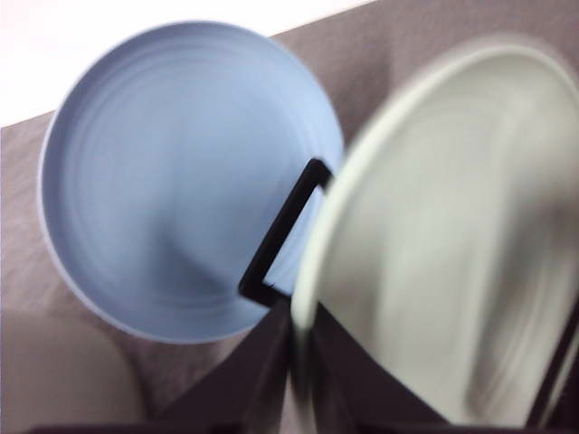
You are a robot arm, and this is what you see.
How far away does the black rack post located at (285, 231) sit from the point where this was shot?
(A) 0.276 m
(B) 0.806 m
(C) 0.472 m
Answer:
A
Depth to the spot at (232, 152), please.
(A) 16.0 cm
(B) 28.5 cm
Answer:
B
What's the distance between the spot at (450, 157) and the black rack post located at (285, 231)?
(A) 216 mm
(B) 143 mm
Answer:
B
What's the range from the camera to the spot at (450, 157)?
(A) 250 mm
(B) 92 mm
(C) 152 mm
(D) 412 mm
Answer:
C
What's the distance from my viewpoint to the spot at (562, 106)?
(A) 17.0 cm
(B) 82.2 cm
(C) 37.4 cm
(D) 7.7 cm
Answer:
A
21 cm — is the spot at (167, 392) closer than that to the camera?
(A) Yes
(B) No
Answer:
B
